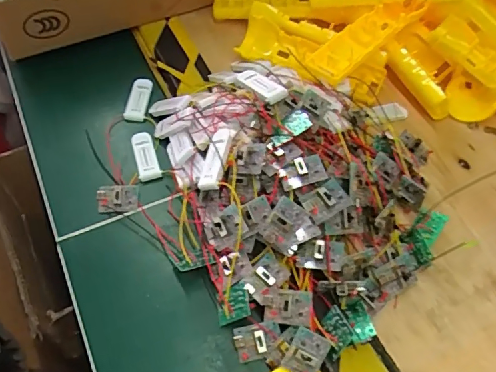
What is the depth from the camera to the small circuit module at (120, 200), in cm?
43.6
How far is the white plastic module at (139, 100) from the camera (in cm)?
51.3
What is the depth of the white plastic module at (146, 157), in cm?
46.1
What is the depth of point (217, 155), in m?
0.394
